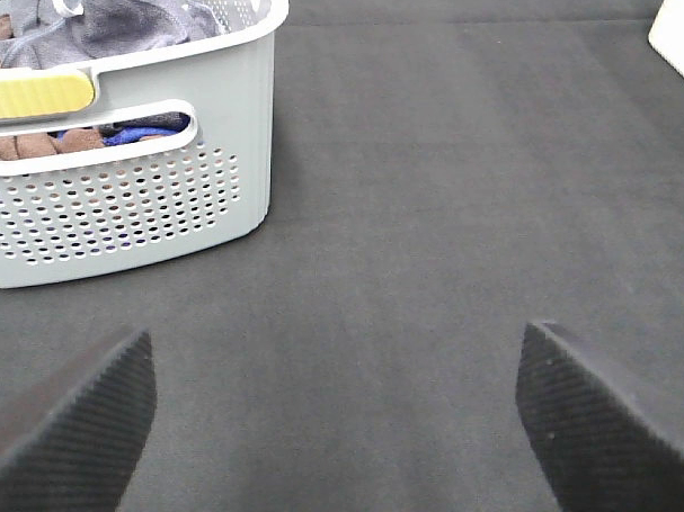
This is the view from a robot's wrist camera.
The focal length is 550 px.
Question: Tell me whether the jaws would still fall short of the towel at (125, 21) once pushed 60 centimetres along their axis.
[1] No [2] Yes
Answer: 1

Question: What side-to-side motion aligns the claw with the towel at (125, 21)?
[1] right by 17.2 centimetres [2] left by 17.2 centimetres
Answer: 2

